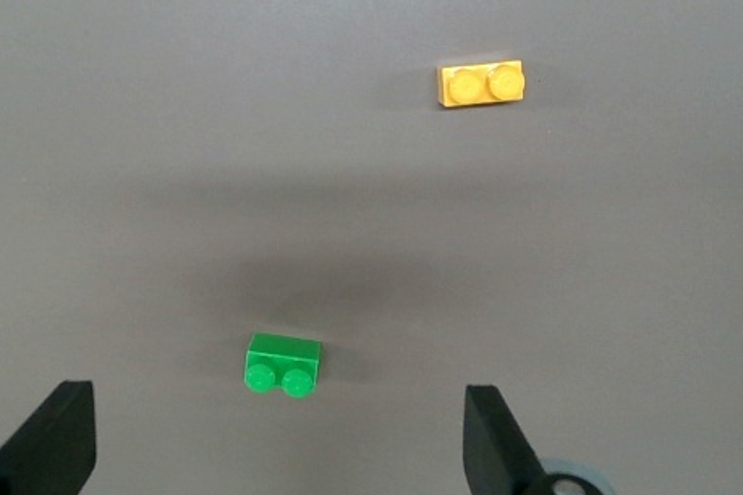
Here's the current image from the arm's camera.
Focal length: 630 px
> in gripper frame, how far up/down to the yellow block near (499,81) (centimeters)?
up by 9.5cm
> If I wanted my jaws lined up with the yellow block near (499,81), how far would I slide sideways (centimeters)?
right by 14.5cm
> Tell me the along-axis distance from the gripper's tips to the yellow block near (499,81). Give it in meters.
0.325m
